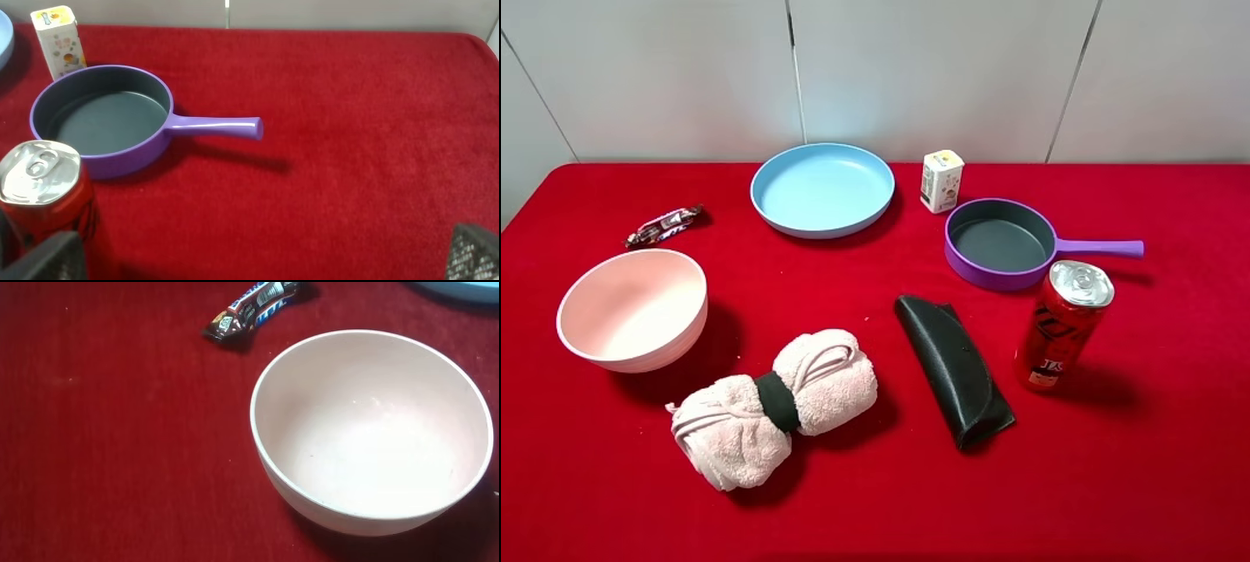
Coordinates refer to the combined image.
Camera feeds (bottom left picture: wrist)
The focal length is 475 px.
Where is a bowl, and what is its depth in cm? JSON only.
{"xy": [371, 438], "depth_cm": 35.9}
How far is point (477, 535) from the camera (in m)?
0.33
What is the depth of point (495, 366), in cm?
40.0
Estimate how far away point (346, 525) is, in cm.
28.6
